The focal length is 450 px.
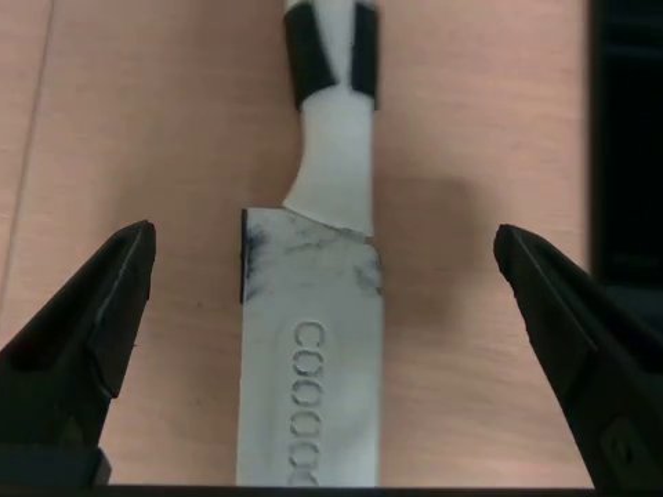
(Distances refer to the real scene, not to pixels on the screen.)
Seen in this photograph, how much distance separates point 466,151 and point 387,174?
37mm

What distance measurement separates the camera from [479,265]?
0.193 metres

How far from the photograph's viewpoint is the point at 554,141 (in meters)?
0.205

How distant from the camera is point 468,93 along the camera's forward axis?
0.666ft

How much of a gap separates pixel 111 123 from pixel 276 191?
76 mm

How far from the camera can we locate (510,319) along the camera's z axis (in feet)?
0.629

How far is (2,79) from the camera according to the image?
17.8 cm

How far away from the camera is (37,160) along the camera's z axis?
0.574ft

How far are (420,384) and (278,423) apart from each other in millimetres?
59

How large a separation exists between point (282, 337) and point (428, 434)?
71 millimetres

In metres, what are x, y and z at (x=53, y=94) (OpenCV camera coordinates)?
(-0.118, -0.065, 0.180)

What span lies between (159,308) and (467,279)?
126mm

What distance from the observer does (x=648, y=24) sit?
0.708ft

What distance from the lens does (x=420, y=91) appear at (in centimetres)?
20.0

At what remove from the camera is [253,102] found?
19.1 cm

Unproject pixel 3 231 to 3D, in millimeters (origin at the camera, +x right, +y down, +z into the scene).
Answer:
(-131, -7, 169)

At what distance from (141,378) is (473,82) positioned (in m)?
0.187

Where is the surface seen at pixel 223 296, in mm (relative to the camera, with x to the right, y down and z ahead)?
(-43, 19, 177)
